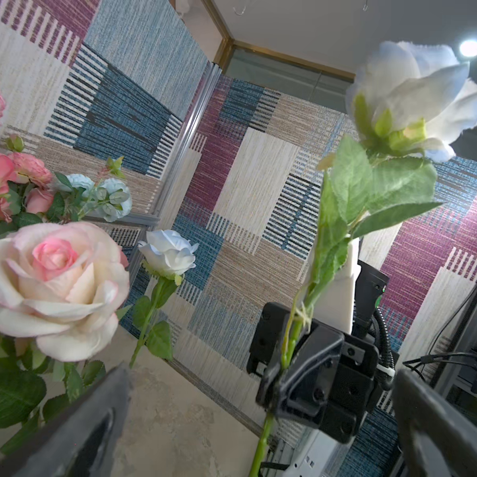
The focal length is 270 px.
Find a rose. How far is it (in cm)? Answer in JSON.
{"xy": [52, 293], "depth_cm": 14.7}
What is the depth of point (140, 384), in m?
0.768
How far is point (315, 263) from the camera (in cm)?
15.5
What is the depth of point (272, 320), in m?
0.235
